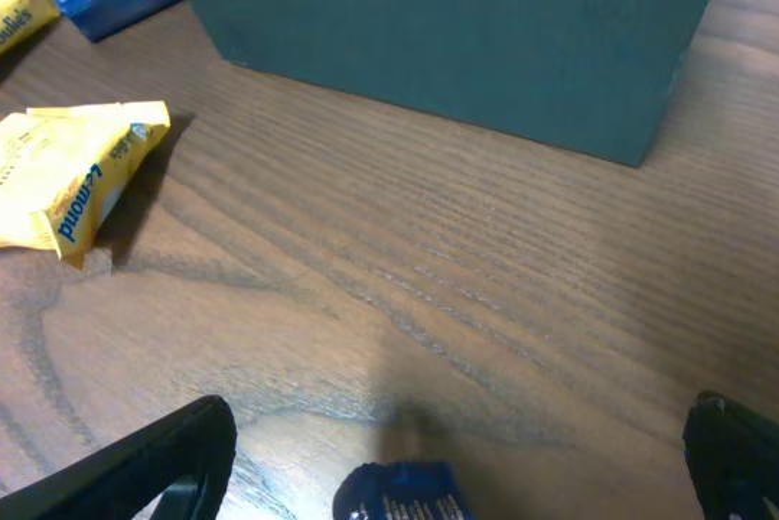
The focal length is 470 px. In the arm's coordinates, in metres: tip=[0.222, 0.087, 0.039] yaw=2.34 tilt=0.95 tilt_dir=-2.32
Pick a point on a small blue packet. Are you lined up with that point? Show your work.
Small blue packet: at (404, 490)
Spot straight below the gripper: (467, 460)
Offset right in the picture ≈ -0.015 m
Offset up in the picture ≈ -0.009 m
Picture right, in the arm's axes = (cos(yaw), sin(yaw)) = (cos(2.34), sin(2.34)) = (-0.696, 0.718)
Picture up, in the arm's axes = (-sin(yaw), cos(yaw)) = (-0.718, -0.696)
Move = offset right × picture right + offset up × picture up = -0.015 × (-0.696, 0.718) + (-0.009) × (-0.718, -0.696) = (0.017, -0.005) m
Target = tip + move = (0.222, 0.087) + (0.017, -0.005) = (0.239, 0.082) m
Distance to move = √(0.017² + (-0.005)²) = 0.018 m
Lined up (within 0.02 m)? 0.018 < 0.02, so yes
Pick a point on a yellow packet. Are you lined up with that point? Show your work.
Yellow packet: at (74, 150)
Spot straight below the gripper: (467, 460)
Offset right in the picture ≈ -0.147 m
Offset up in the picture ≈ 0.103 m
Picture right, in the arm's axes = (cos(yaw), sin(yaw)) = (cos(2.34), sin(2.34)) = (-0.696, 0.718)
Picture up, in the arm's axes = (-sin(yaw), cos(yaw)) = (-0.718, -0.696)
Move = offset right × picture right + offset up × picture up = -0.147 × (-0.696, 0.718) + 0.103 × (-0.718, -0.696) = (0.028, -0.177) m
Target = tip + move = (0.222, 0.087) + (0.028, -0.177) = (0.250, -0.090) m
Distance to move = √(0.028² + (-0.177)²) = 0.179 m
Lined up (within 0.02 m)? 0.179 ≥ 0.02, so no
